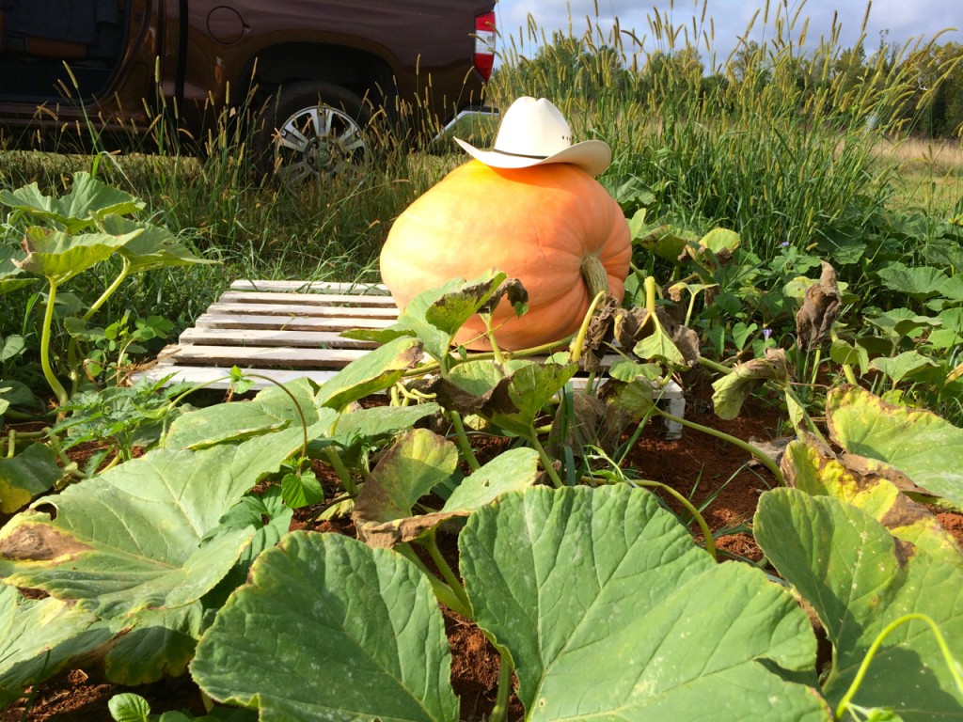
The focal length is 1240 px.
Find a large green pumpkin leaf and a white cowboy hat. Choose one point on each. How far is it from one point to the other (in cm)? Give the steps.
Large green pumpkin leaf: at (425, 476), depth: about 192.6 cm
White cowboy hat: at (539, 139), depth: about 284.8 cm
Offset in the image plane: about 72.1 cm
Depth offset = 284.8 - 192.6 = 92.2 cm
Straight-line distance = sqrt(offset in the image plane^2 + depth offset^2) = sqrt(72.1^2 + 92.2^2) = 117.0 cm
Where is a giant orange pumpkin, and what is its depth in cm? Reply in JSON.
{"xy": [514, 243], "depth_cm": 270.7}
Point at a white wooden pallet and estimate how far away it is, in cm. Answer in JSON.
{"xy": [292, 334], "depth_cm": 300.8}
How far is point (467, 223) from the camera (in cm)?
272.8
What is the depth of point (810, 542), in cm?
171.5
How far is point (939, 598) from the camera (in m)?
1.69
